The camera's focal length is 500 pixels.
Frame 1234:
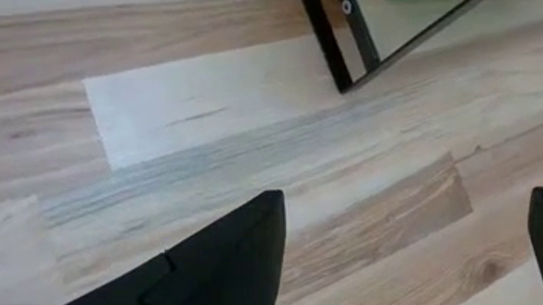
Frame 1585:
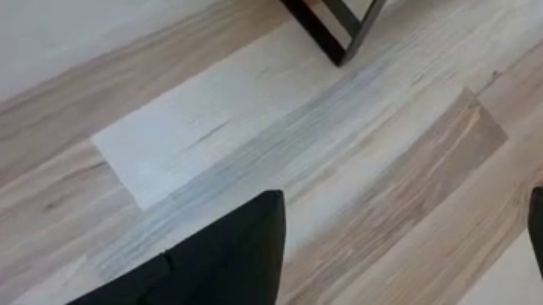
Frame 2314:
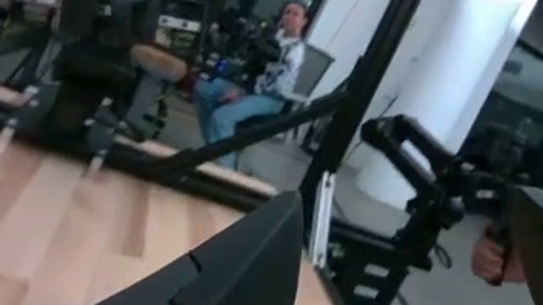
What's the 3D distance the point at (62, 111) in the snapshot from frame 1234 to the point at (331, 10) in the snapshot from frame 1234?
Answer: From the point at (62, 111) in the snapshot from frame 1234 to the point at (331, 10) in the snapshot from frame 1234 it is 145 millimetres.
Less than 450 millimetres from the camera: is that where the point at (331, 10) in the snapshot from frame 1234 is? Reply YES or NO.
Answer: YES
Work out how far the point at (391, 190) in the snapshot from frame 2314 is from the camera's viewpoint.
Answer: The estimated depth of the point at (391, 190) in the snapshot from frame 2314 from the camera is 3884 millimetres.
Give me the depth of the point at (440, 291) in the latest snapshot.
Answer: Seen from the camera, the point at (440, 291) in the latest snapshot lies at a depth of 3802 millimetres.
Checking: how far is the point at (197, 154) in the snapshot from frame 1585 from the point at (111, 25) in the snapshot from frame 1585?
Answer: The distance separating the point at (197, 154) in the snapshot from frame 1585 and the point at (111, 25) in the snapshot from frame 1585 is roughly 81 millimetres.
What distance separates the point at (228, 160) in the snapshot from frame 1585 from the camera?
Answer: Measured from the camera, the point at (228, 160) in the snapshot from frame 1585 is 257 millimetres away.
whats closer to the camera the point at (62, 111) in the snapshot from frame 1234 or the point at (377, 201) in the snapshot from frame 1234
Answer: When the point at (62, 111) in the snapshot from frame 1234 and the point at (377, 201) in the snapshot from frame 1234 are compared by distance to the camera, the closer is the point at (62, 111) in the snapshot from frame 1234.
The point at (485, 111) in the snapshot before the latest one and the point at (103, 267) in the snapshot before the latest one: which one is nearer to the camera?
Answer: Comparing the point at (485, 111) in the snapshot before the latest one and the point at (103, 267) in the snapshot before the latest one, the smaller distance from the camera belongs to the point at (103, 267) in the snapshot before the latest one.
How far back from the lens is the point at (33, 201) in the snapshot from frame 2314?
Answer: The distance from the camera to the point at (33, 201) in the snapshot from frame 2314 is 585 millimetres.
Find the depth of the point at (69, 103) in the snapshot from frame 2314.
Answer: The camera's distance to the point at (69, 103) in the snapshot from frame 2314 comes out to 725 millimetres.
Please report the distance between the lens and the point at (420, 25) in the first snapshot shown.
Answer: The distance from the camera to the point at (420, 25) in the first snapshot shown is 255 millimetres.
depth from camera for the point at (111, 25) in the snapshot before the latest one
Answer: The distance from the camera to the point at (111, 25) in the snapshot before the latest one is 268 millimetres.
